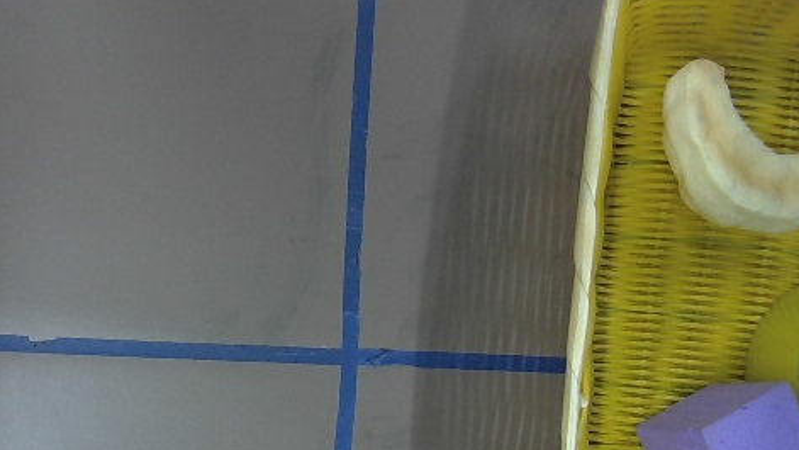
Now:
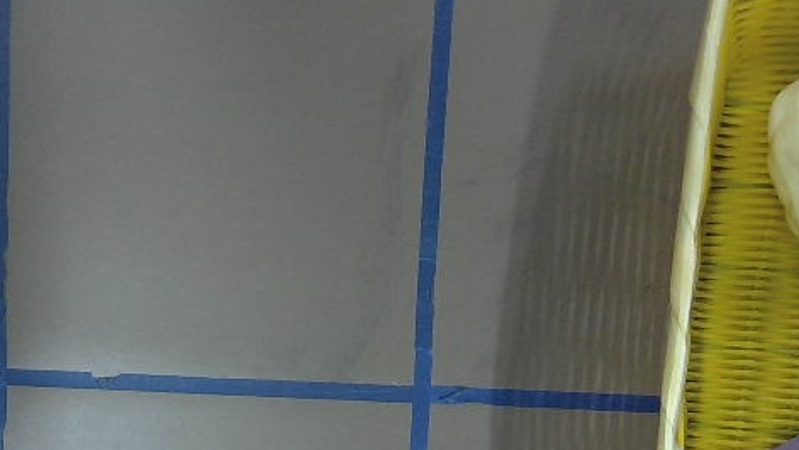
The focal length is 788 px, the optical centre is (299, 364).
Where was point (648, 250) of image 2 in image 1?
[557, 221]
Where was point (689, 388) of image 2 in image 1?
[595, 348]
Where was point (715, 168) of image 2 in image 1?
[616, 146]
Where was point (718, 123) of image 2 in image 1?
[618, 103]
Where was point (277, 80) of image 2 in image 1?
[210, 55]
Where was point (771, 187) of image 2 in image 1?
[666, 163]
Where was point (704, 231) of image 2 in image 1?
[607, 203]
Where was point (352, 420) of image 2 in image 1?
[283, 381]
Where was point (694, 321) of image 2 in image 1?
[599, 286]
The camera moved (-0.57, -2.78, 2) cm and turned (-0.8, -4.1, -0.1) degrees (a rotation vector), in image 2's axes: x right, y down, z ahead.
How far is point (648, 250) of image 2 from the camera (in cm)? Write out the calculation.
In image 1: (557, 221)
Lens distortion: small
Without the rotation = (557, 221) rotated by (0.8, 4.1, 0.1) degrees = (622, 206)
Parallax in y = 206 - 250 = -44 px
Pixels from centre = 206 - 364 = -158 px
Depth = (focal length · move down - pixels from centre · move ahead) / parallax = (788 · (-2.78) - (-158) · 2) / (-44) = (-2190.64 - (-316)) / (-44) = -1874.64 / (-44) = 42.6 cm
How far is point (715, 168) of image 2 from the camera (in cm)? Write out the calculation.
In image 1: (616, 146)
Lens distortion: small
Without the rotation = (616, 146) rotated by (0.8, 4.1, 0.1) degrees = (685, 127)
Parallax in y = 127 - 168 = -41 px
Pixels from centre = 127 - 364 = -237 px
Depth = (focal length · move down - pixels from centre · move ahead) / parallax = (788 · (-2.78) - (-237) · 2) / (-41) = (-2190.64 - (-474)) / (-41) = -1716.64 / (-41) = 41.9 cm
